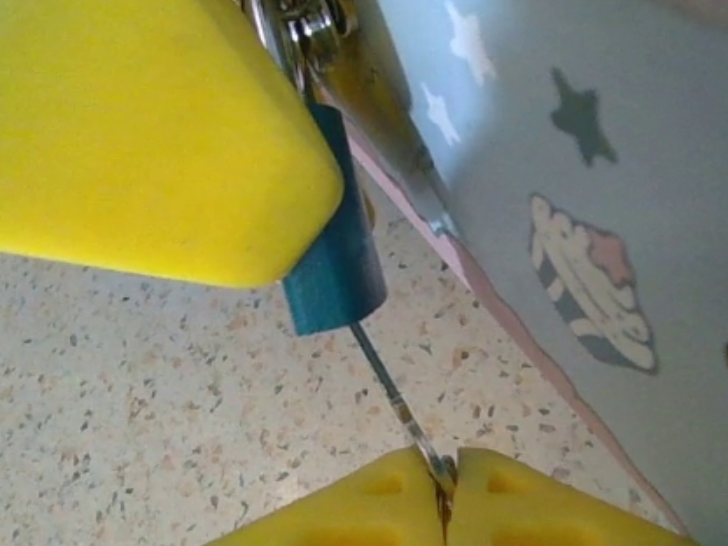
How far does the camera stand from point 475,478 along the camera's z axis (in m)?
0.081

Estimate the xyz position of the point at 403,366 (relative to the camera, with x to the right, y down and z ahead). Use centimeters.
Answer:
(0.9, 2.1, 15.6)

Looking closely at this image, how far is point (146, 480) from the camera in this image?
17.7 centimetres

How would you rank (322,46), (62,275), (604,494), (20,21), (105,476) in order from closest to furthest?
(20,21) → (322,46) → (604,494) → (105,476) → (62,275)

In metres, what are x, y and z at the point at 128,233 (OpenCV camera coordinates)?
(-0.021, -0.004, 0.063)

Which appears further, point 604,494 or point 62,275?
point 62,275

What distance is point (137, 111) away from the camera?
0.189 ft

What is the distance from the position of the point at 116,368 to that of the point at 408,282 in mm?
89

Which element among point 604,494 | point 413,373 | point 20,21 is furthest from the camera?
point 413,373

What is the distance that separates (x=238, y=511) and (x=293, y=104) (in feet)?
0.396

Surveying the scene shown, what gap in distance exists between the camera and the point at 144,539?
0.170 m

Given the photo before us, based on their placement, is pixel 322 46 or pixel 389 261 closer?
pixel 322 46

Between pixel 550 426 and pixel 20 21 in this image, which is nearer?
pixel 20 21

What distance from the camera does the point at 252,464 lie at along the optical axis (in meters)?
0.164

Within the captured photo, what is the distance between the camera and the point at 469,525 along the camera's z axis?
0.071 meters

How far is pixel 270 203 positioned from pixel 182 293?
140 mm

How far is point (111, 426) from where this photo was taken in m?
0.191

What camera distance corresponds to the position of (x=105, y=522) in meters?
0.178

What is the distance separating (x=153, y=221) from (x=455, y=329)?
100 mm

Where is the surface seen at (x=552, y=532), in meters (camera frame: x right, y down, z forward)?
(0.020, 0.028, 0.072)

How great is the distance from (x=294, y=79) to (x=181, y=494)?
0.122m

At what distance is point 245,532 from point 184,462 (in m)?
0.107

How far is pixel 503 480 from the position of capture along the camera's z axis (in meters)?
0.082
